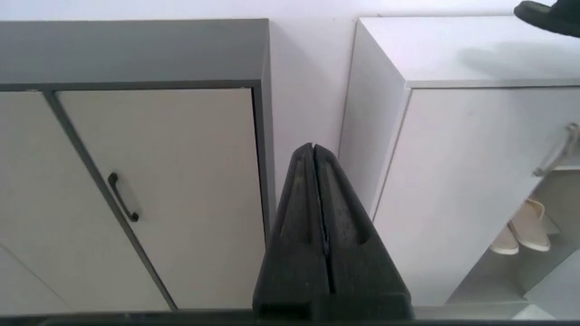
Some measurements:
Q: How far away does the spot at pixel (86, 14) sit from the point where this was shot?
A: 522 millimetres
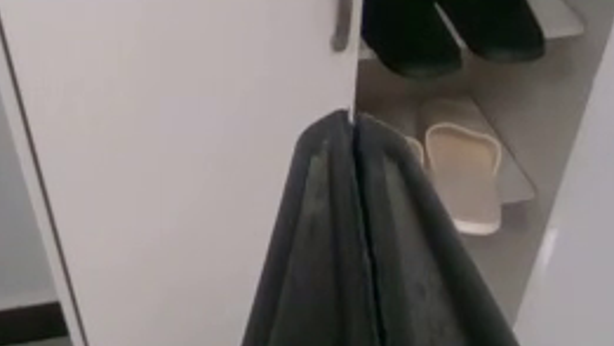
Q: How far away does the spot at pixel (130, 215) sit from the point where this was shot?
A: 600 millimetres
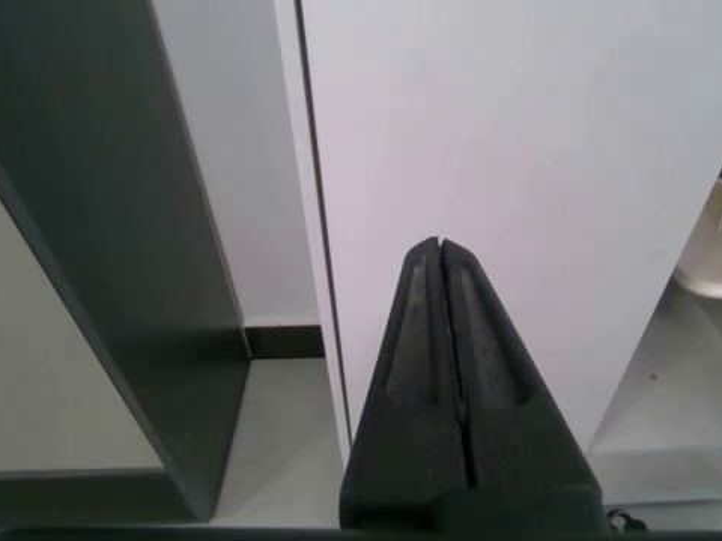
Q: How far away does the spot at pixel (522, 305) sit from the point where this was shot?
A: 348 millimetres
